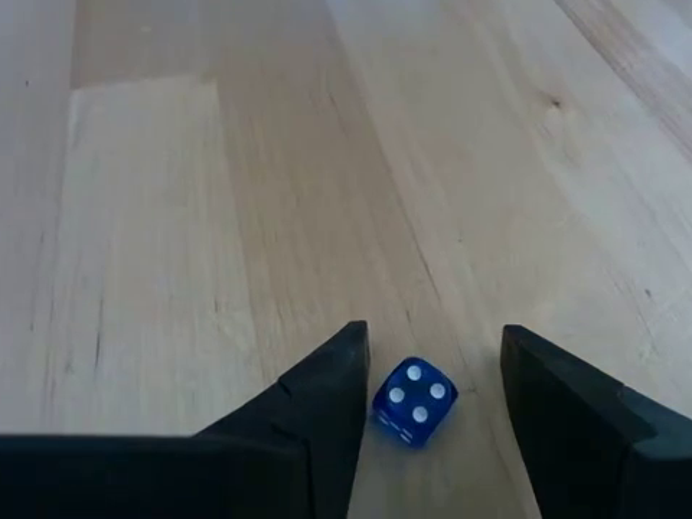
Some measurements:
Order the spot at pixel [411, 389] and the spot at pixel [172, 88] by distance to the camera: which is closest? The spot at pixel [411, 389]
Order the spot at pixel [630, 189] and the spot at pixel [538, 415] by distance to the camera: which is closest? The spot at pixel [538, 415]
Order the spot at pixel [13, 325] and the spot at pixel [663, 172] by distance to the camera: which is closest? The spot at pixel [13, 325]
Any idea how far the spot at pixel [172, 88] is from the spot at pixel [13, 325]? 7.7 cm
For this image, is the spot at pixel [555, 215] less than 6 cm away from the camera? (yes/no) No
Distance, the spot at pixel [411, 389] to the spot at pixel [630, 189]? 8.9 cm
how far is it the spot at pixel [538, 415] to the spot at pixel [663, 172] 9.4 cm
